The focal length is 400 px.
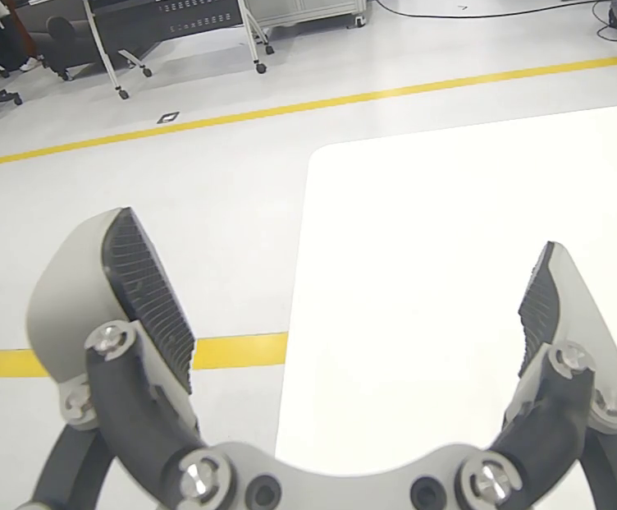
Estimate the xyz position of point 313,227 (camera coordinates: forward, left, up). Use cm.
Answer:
(41.5, -0.6, 2.9)

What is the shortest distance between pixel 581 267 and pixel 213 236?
1436mm

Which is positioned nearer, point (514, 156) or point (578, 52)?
point (514, 156)

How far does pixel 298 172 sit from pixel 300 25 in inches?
80.29

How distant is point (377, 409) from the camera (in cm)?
28.5

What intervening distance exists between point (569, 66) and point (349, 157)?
6.689 feet

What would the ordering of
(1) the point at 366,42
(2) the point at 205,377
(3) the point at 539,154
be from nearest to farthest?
(3) the point at 539,154, (2) the point at 205,377, (1) the point at 366,42

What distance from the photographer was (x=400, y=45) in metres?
2.43

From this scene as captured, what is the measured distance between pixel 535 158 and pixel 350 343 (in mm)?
293

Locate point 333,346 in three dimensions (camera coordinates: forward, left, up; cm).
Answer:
(32.4, -2.1, -7.4)

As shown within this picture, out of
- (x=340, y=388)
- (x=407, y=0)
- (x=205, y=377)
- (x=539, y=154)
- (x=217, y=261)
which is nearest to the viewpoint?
(x=340, y=388)

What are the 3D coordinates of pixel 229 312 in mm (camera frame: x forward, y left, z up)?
(1337, 257, -187)

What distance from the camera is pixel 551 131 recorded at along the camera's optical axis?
425mm

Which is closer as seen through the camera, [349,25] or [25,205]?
[25,205]

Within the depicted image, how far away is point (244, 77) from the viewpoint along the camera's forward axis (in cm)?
264.7

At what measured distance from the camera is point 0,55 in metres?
4.18

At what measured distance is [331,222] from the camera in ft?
1.36

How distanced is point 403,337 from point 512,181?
215 millimetres

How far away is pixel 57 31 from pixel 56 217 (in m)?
2.23

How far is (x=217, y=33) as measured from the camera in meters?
3.49

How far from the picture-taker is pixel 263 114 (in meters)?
2.20

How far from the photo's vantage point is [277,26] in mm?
3265
